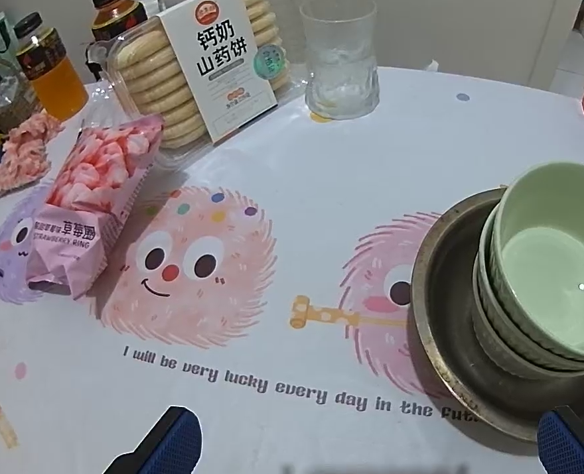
Q1. closer one? point (183, 368) / the table at pixel (302, 464)
[A] point (183, 368) [B] the table at pixel (302, 464)
A1. B

Q2. What distance is the top bowl at pixel (581, 265) from the camera at?
[A] 8.3 cm [B] 20.3 cm [C] 13.0 cm
A2. B

Q3. Can you tell me whether point (246, 90) or point (110, 345) is closer to the camera?
[A] point (246, 90) [B] point (110, 345)
A3. B

Q4. Point (108, 373) is it farther from camera than point (526, 0)?
[A] Yes [B] No
A4. B

